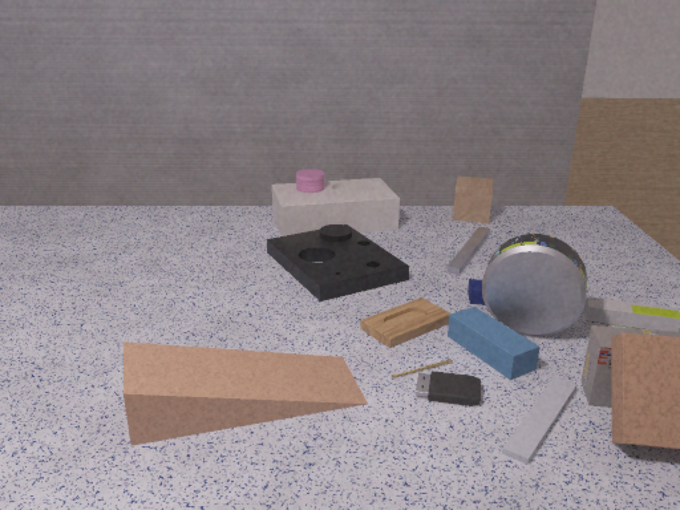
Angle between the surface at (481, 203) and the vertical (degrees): 0
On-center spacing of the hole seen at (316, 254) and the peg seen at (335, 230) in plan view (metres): 0.057
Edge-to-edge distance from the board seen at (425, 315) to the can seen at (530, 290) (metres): 0.031
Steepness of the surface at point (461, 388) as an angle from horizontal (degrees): 1
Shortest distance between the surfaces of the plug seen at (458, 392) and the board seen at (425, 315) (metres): 0.047
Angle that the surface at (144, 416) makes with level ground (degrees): 90
